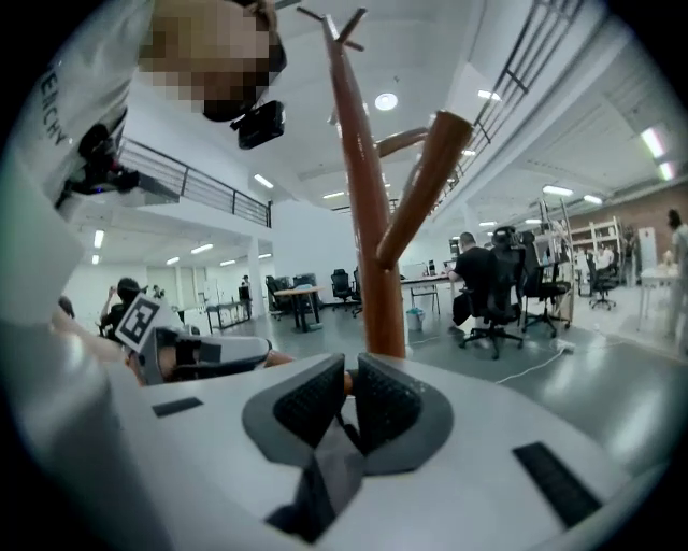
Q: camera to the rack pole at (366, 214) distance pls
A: 0.12 meters
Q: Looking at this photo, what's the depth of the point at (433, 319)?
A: 2.70 meters
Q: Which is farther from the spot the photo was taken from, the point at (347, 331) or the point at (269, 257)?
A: the point at (269, 257)
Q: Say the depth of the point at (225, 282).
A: 6.67 meters
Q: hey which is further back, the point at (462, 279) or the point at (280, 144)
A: the point at (280, 144)
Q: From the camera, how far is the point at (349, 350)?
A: 1.96 meters
